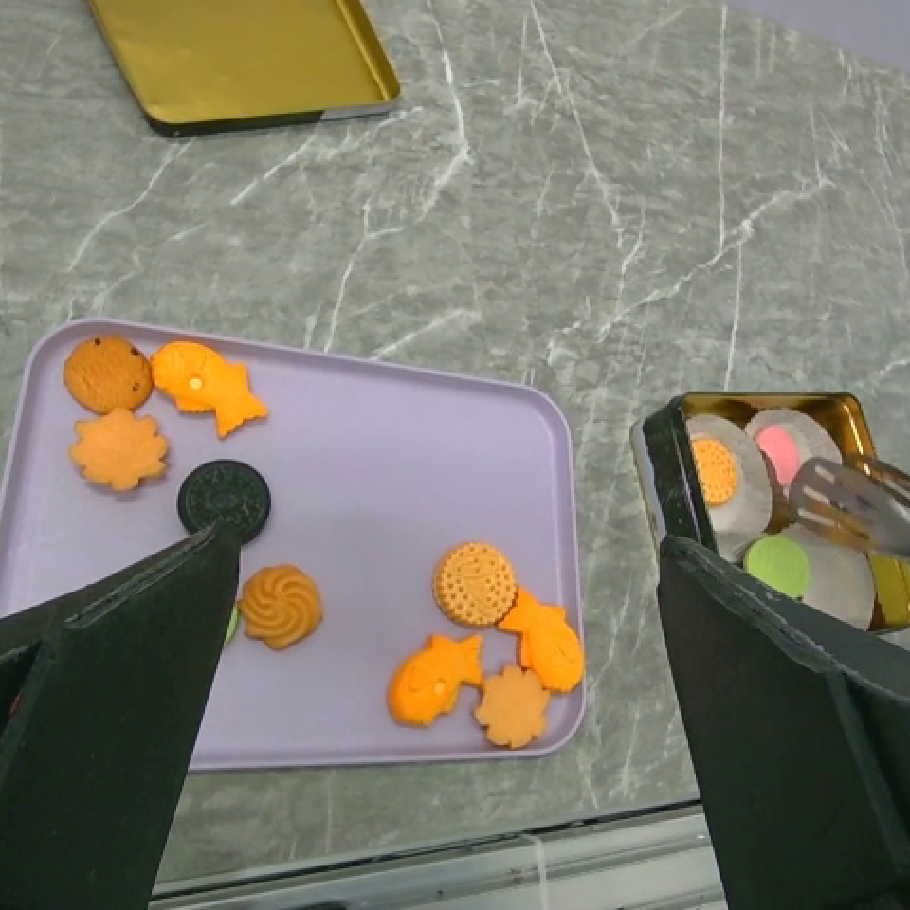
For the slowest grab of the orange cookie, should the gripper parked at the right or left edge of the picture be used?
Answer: left
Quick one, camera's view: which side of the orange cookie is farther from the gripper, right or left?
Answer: right
